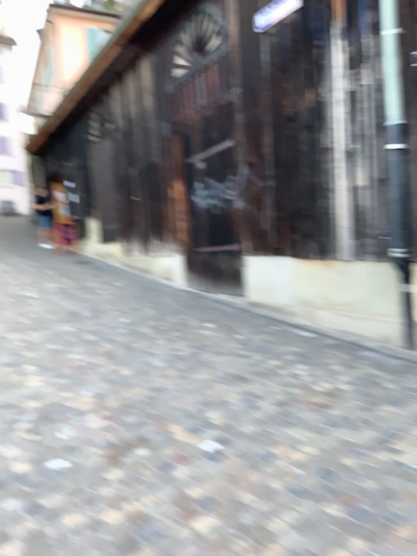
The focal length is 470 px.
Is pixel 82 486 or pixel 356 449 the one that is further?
pixel 356 449

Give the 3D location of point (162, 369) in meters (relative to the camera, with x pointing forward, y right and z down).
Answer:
(4.01, -0.38, 0.83)

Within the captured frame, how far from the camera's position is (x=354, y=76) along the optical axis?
441 cm

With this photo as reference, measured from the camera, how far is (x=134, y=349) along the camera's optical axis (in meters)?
4.56

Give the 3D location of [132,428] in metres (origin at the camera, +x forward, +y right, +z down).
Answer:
(2.97, -0.48, 0.99)

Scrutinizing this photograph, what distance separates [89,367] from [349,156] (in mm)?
3137

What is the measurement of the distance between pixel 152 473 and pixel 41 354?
93.6 inches

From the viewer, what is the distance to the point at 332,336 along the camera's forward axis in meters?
4.89

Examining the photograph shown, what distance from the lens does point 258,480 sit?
7.66 feet

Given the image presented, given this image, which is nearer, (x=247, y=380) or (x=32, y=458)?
(x=32, y=458)

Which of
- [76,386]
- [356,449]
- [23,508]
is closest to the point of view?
[23,508]

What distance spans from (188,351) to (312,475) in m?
2.26

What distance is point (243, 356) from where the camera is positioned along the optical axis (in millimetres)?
4305

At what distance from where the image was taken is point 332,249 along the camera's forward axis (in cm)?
482

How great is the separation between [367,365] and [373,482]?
171cm

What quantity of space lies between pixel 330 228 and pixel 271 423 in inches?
98.6

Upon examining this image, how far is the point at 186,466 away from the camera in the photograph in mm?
2490

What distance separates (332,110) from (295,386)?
2805 mm

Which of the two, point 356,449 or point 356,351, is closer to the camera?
point 356,449

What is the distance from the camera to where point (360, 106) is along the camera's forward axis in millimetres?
4379

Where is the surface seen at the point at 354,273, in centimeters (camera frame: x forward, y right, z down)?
(466, 146, 2)

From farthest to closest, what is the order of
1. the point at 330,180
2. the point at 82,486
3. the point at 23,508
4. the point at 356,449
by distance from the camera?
the point at 330,180 → the point at 356,449 → the point at 82,486 → the point at 23,508

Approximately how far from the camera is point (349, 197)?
4574 millimetres
